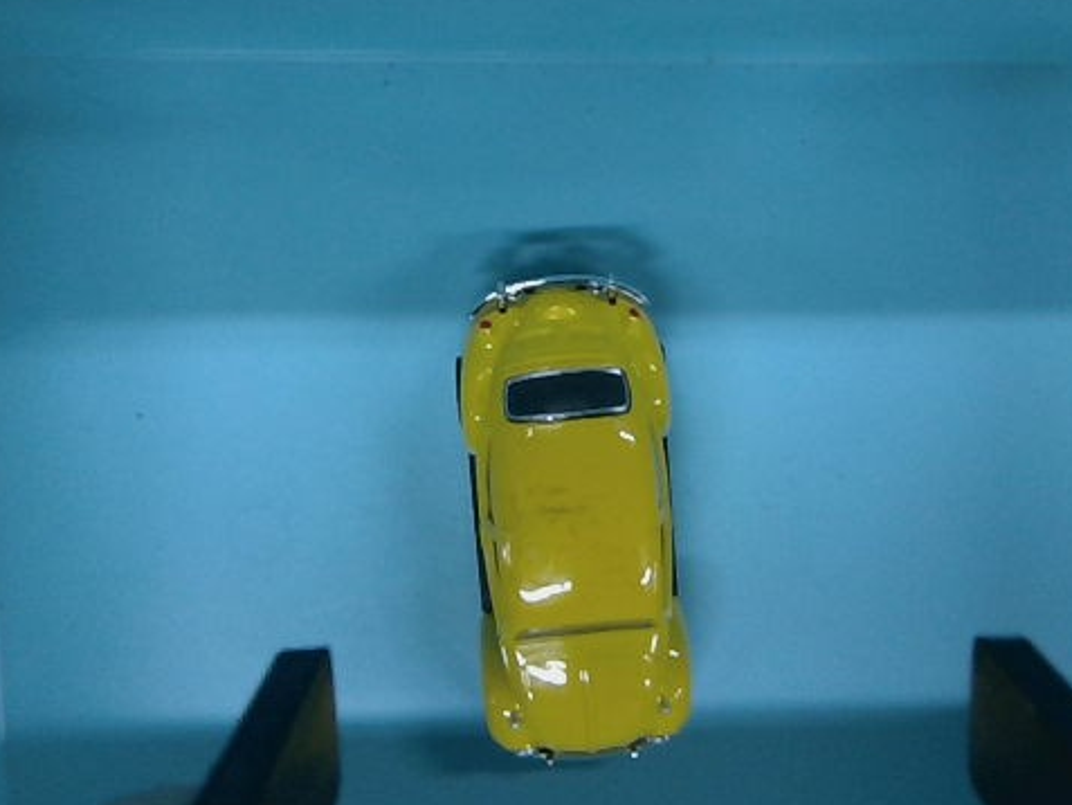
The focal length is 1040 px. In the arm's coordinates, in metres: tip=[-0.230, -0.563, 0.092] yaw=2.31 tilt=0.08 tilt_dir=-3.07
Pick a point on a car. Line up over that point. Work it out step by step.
Car: pixel (567, 581)
Where the gripper would land: (617, 571)
Error right in the image ~ -0.010 m
Error up in the image ~ -0.002 m
Image right, in the arm's axes = (cos(yaw), sin(yaw)) = (cos(2.31), sin(2.31)) = (-0.674, 0.739)
Image up, in the arm's axes = (-sin(yaw), cos(yaw)) = (-0.739, -0.674)
Move = error right * image right + error up * image up = -0.010 * (-0.674, 0.739) + (-0.002) * (-0.739, -0.674) = (0.008, -0.006) m
New position = tip + move = (-0.230, -0.563) + (0.008, -0.006) = (-0.222, -0.569) m
Distance to move = sqrt(0.008**2 + (-0.006)**2) = 0.010 m
Lined up before moving (within 0.02 m)? 0.010 < 0.02, so yes
